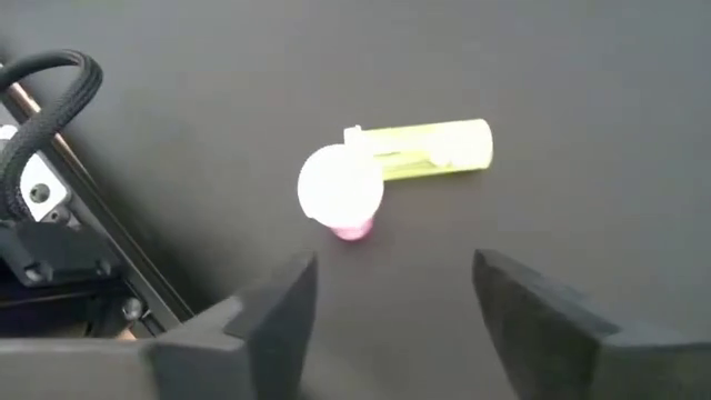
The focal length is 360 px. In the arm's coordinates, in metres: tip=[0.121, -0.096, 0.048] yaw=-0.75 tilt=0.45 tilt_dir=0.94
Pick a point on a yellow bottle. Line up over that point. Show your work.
Yellow bottle: pixel (428, 149)
Going straight down, the gripper lands at: (387, 257)
Gap right in the image ≈ 0.019 m
Gap up in the image ≈ 0.049 m
Image right, in the arm's axes = (cos(yaw), sin(yaw)) = (cos(-0.75), sin(-0.75)) = (0.732, -0.682)
Image up, in the arm's axes = (-sin(yaw), cos(yaw)) = (0.682, 0.732)
Move = gap right · image right + gap up · image up = 0.019 · (0.732, -0.682) + 0.049 · (0.682, 0.732) = (0.047, 0.023) m
New position = tip + move = (0.121, -0.096) + (0.047, 0.023) = (0.168, -0.073) m
Length of the move = √(0.047² + 0.023²) = 0.052 m
Already lined up (within 0.02 m)? 0.052 ≥ 0.02, so no
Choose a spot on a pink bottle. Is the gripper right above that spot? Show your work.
Pink bottle: pixel (341, 195)
Going straight down, the gripper lands at: (387, 257)
Gap right in the image ≈ -0.014 m
Gap up in the image ≈ 0.021 m
Image right, in the arm's axes = (cos(yaw), sin(yaw)) = (cos(-0.75), sin(-0.75)) = (0.732, -0.682)
Image up, in the arm's axes = (-sin(yaw), cos(yaw)) = (0.682, 0.732)
Move = gap right · image right + gap up · image up = -0.014 · (0.732, -0.682) + 0.021 · (0.682, 0.732) = (0.004, 0.025) m
New position = tip + move = (0.121, -0.096) + (0.004, 0.025) = (0.125, -0.071) m
Length of the move = √(0.004² + 0.025²) = 0.025 m
Lined up (within 0.02 m)? 0.025 ≥ 0.02, so no
